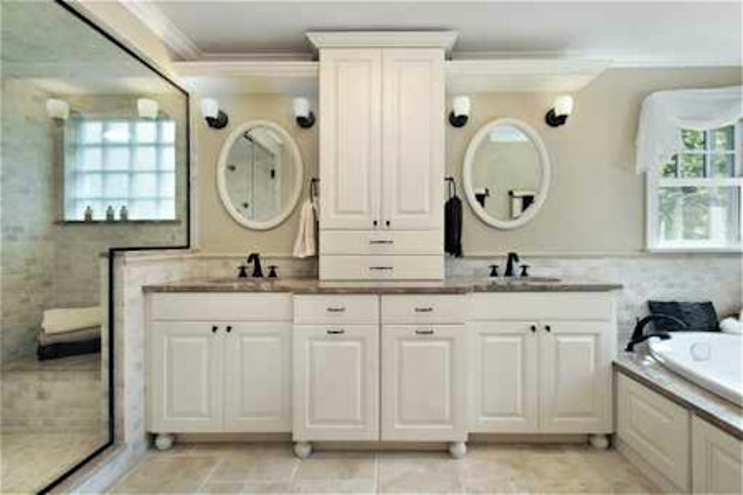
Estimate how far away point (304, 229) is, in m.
2.934
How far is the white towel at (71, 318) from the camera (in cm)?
210.2
